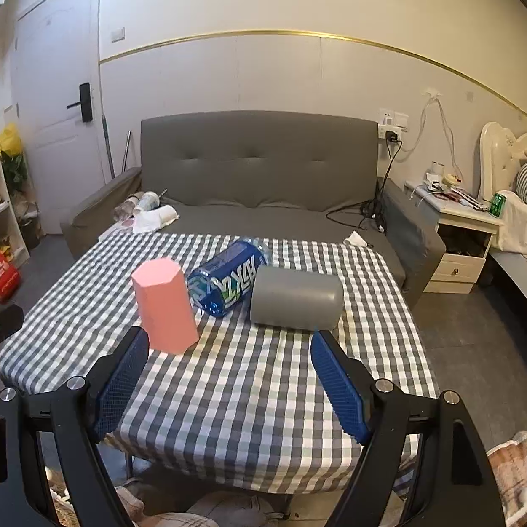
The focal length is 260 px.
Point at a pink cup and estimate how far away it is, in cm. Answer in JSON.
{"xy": [159, 286], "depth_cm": 23.9}
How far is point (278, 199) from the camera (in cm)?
114.9
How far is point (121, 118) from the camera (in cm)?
120.1
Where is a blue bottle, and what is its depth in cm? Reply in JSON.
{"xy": [220, 284], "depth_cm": 29.3}
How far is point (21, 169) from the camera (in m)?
1.377
